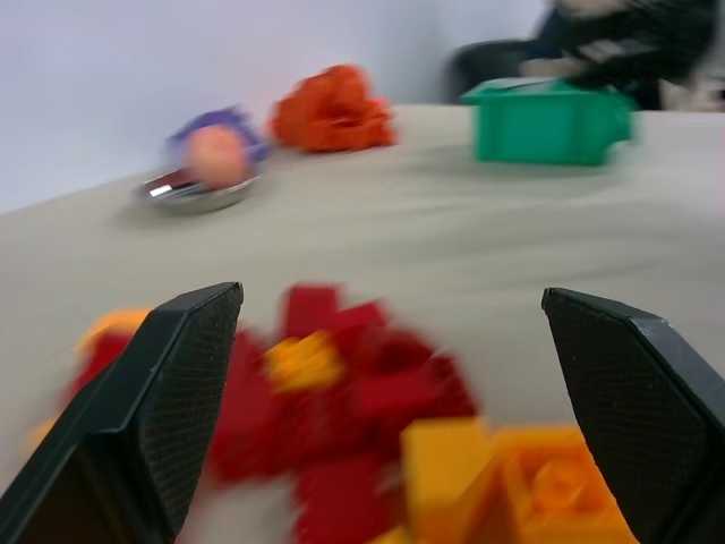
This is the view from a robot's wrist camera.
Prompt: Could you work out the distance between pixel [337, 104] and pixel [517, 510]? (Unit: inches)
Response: 23.0 inches

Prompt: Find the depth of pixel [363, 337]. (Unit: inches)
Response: 8.6 inches

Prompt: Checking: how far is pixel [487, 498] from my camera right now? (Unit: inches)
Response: 5.6 inches

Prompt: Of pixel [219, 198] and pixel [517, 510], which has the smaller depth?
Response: Pixel [517, 510]

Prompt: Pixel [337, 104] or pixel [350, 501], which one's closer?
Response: Pixel [350, 501]

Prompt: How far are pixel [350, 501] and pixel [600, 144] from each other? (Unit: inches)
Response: 17.9 inches

